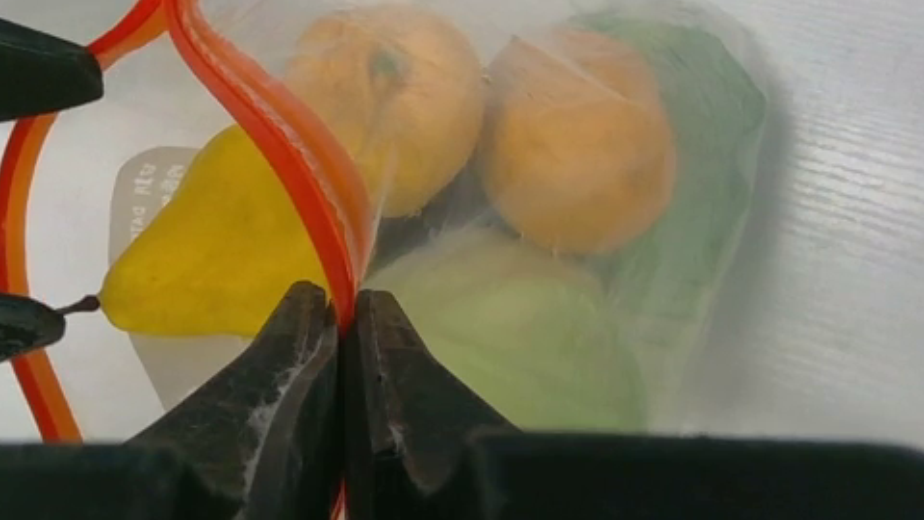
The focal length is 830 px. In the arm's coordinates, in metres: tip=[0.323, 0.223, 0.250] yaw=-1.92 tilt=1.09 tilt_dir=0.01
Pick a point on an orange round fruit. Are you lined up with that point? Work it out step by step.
Orange round fruit: pixel (580, 156)
Spot straight below the gripper: (661, 295)
Offset right in the picture ~ -0.009 m
Offset up in the picture ~ 0.049 m
Picture right, in the arm's axes = (cos(yaw), sin(yaw)) = (cos(-1.92), sin(-1.92)) = (-0.342, -0.940)
Picture up, in the arm's axes = (-sin(yaw), cos(yaw)) = (0.940, -0.342)
Move = offset right * picture right + offset up * picture up = -0.009 * (-0.342, -0.940) + 0.049 * (0.940, -0.342) = (0.049, -0.008) m
Target = tip + move = (0.323, 0.223) + (0.049, -0.008) = (0.372, 0.215) m
Length of the move = sqrt(0.049**2 + (-0.008)**2) = 0.050 m
Lined up (within 0.02 m)? 0.050 >= 0.02, so no
